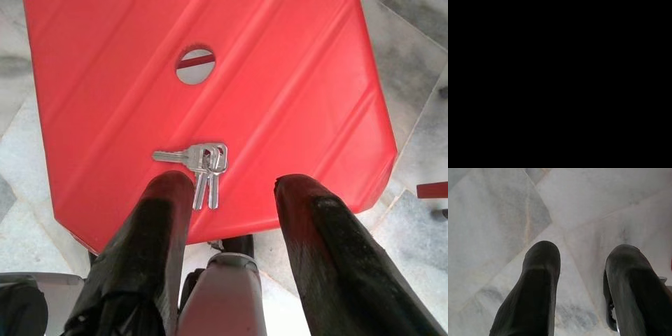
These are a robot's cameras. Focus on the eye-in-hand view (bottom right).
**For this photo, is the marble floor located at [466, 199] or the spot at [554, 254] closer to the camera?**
the spot at [554, 254]

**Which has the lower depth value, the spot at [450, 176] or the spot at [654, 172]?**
the spot at [654, 172]

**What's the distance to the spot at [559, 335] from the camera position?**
about 66.8cm

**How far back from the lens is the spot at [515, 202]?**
about 69.0cm

